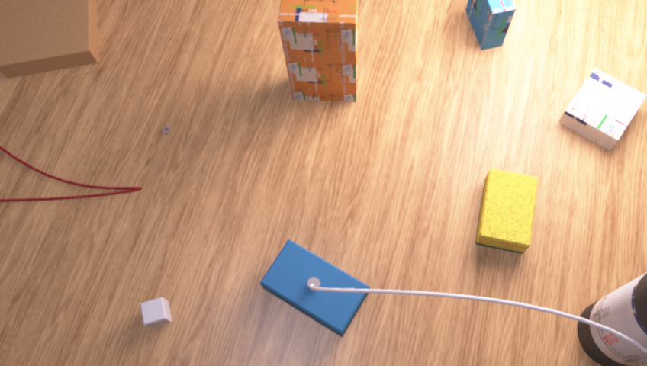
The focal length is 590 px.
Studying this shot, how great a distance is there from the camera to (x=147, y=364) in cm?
67.9

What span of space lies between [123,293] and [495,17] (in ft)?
1.897

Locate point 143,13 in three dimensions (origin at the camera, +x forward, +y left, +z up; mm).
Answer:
(880, 267, 253)

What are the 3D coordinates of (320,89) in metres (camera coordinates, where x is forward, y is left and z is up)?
(0.778, 0.004, 0.123)

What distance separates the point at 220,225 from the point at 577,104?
18.72 inches

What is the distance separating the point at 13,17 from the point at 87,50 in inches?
5.27

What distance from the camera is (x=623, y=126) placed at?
0.733m

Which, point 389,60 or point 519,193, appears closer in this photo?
point 519,193

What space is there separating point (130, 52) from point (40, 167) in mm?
204

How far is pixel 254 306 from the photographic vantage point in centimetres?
69.9

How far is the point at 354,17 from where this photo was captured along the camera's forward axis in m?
0.651

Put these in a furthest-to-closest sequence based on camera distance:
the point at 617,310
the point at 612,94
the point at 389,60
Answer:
the point at 389,60 → the point at 612,94 → the point at 617,310

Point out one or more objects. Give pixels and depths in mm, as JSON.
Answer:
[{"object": "box", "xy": [320, 48], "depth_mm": 694}, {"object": "sponge", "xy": [506, 211], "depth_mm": 694}]

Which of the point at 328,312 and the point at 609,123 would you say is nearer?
the point at 328,312

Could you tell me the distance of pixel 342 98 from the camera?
31.28 inches

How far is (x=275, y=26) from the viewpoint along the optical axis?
85.8cm

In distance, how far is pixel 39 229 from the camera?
75.2 cm

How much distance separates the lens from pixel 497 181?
710mm
